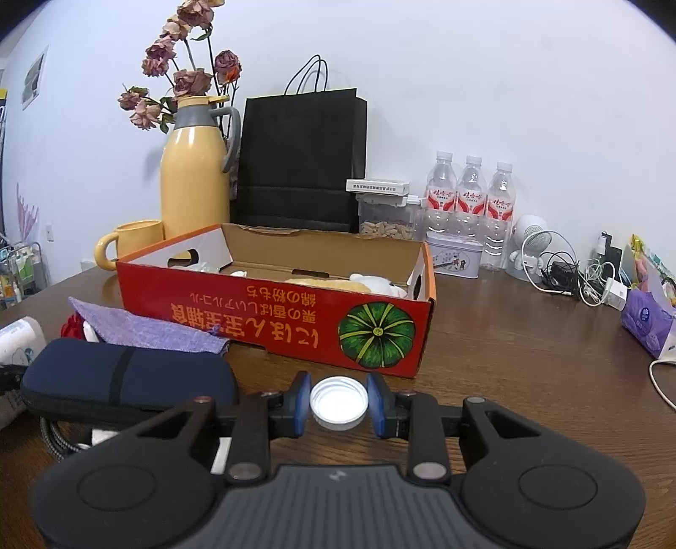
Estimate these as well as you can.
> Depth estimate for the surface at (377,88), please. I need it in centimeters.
56 centimeters.
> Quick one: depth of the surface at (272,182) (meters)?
0.59 meters.
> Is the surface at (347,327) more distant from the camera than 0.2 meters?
Yes.
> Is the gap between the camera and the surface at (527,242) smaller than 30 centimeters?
No.
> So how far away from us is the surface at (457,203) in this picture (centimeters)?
56 centimeters.
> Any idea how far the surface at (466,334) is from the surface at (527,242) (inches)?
13 inches.
